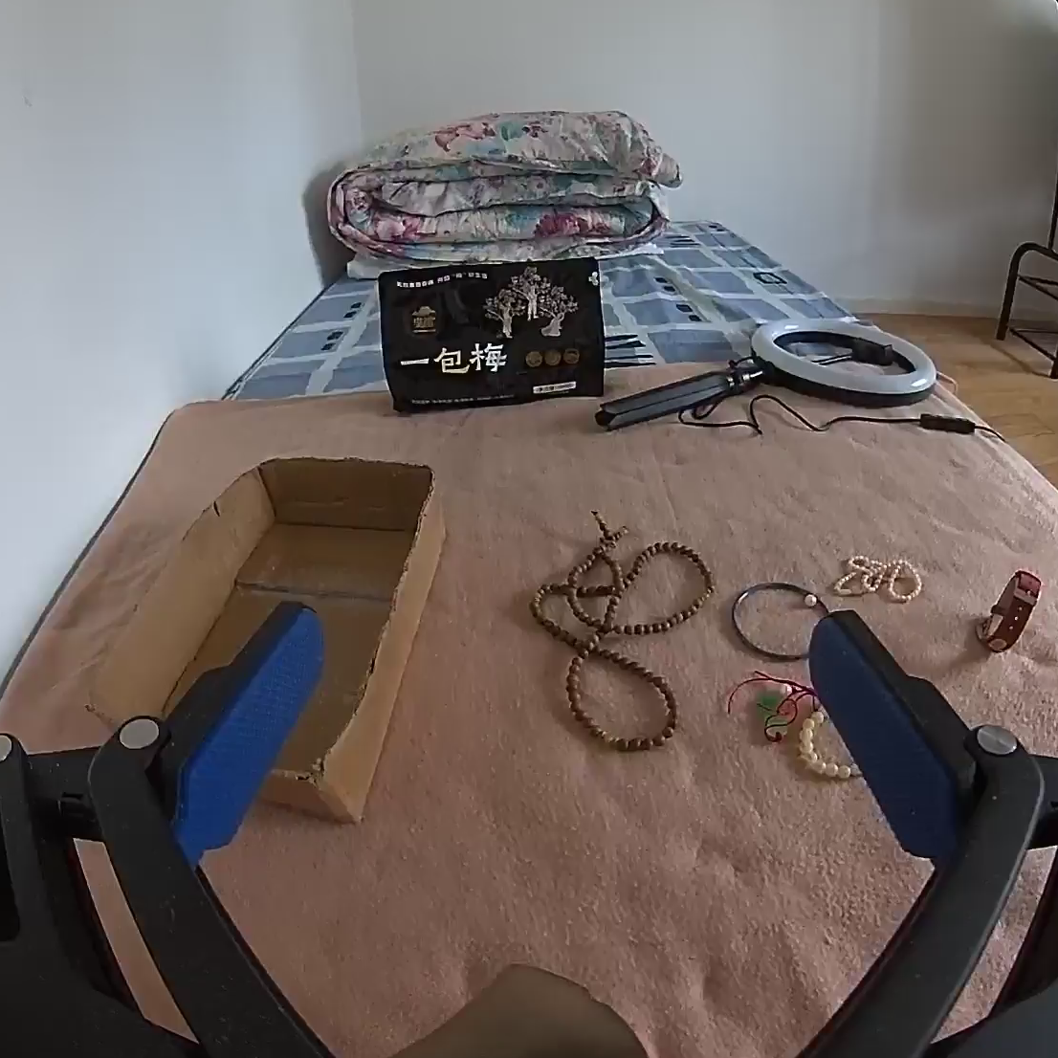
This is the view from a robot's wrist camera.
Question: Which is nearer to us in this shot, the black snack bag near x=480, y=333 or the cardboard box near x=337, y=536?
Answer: the cardboard box

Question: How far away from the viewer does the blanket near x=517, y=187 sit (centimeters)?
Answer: about 114.6 cm

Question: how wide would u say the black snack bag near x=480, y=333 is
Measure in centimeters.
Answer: about 14.9 cm

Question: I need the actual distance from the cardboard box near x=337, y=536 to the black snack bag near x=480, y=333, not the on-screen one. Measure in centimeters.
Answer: about 26.7 cm

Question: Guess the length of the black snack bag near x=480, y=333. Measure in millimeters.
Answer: about 235 mm

